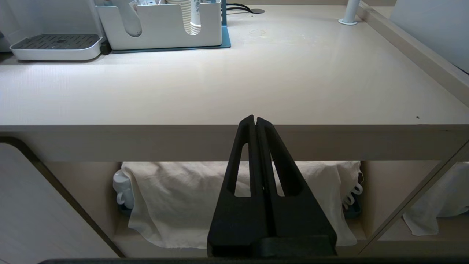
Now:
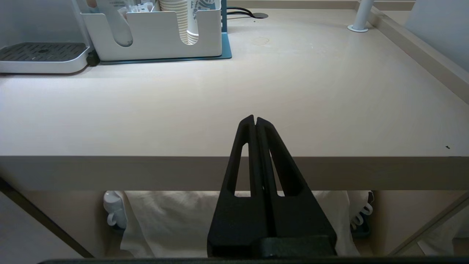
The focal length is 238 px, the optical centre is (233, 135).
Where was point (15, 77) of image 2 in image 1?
[37, 64]
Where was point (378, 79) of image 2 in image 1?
[363, 64]
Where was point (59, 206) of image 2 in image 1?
[75, 181]
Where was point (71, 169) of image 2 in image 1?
[91, 139]
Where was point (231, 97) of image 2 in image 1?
[230, 79]
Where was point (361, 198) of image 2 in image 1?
[352, 178]
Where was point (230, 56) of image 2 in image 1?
[229, 46]
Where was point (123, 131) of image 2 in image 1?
[136, 107]
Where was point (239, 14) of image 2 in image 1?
[238, 10]
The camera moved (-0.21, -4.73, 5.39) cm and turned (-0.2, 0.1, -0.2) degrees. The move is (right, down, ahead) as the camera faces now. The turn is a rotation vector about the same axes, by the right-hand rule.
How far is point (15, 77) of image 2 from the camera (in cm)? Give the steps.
Match in image 1: (37, 64)
Lens distortion: small
Corrected for the turn = (37, 64) rotated by (0.2, -0.1, 0.2) degrees = (36, 62)
Shift in x = 36 - 15 = 21 px
Pixels from centre = 36 - 233 = -197 px
Depth = (focal length * move right - pixels from centre * move ahead) / shift = (238 * (-0.21) - (-197) * 5.39) / 21 = (-49.98 - (-1061.83)) / 21 = 1011.85 / 21 = 48.2 cm
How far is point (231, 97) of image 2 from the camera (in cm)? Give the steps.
Match in image 1: (230, 79)
Lens distortion: small
Corrected for the turn = (230, 79) rotated by (0.2, -0.1, 0.2) degrees = (230, 78)
Shift in y = 78 - 97 = -19 px
Pixels from centre = 78 - 135 = -57 px
Depth = (focal length * move down - pixels from centre * move ahead) / shift = (238 * (-4.73) - (-57) * 5.39) / (-19) = (-1125.74 - (-307.23)) / (-19) = -818.51 / (-19) = 43.1 cm
